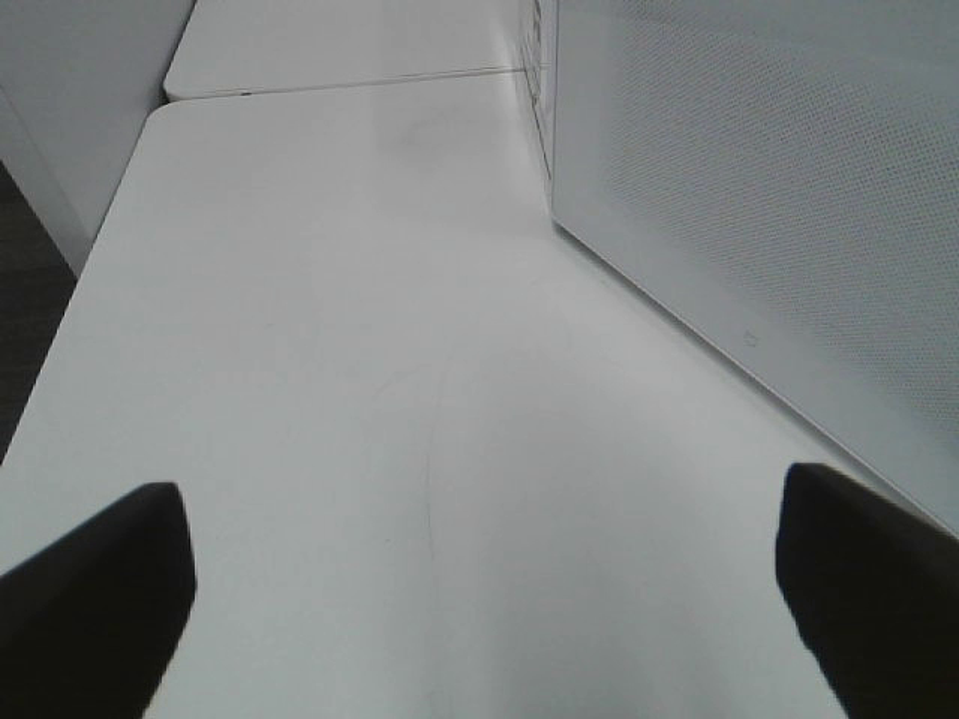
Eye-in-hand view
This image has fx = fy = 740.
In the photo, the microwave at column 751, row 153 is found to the right of the gripper.
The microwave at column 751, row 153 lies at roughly 0.357 metres from the camera.
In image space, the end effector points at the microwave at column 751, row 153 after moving up.
